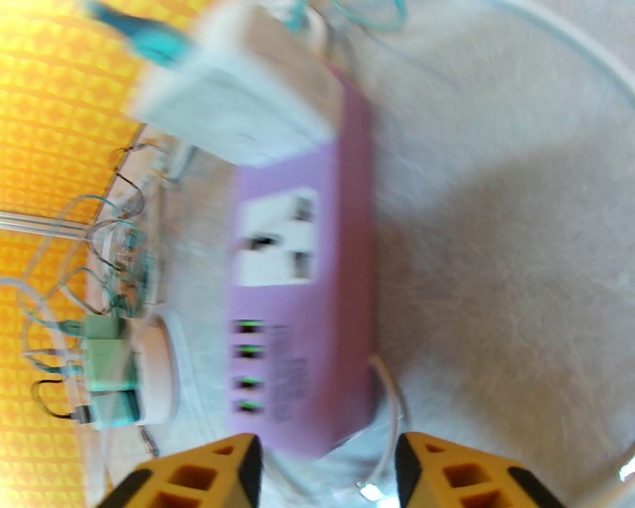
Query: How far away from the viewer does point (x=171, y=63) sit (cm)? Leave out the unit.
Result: 7.8
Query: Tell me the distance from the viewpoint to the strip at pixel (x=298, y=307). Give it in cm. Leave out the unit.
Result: 10.9
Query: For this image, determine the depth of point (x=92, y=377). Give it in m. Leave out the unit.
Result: 0.200
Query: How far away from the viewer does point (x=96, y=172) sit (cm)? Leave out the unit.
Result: 54.8
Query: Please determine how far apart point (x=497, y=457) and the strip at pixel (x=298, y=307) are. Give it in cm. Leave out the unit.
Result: 7.7
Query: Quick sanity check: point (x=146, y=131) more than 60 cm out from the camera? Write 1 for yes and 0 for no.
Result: 0
